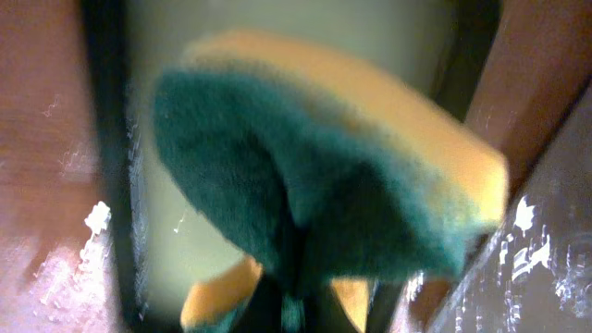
In this photo, of the surface at (521,169) and the surface at (376,308), the one closer to the camera is the surface at (521,169).
The green tray seen at (185,230) lies at roughly 21.8 cm from the camera.
The depth at the surface at (533,255) is 22.1 cm.
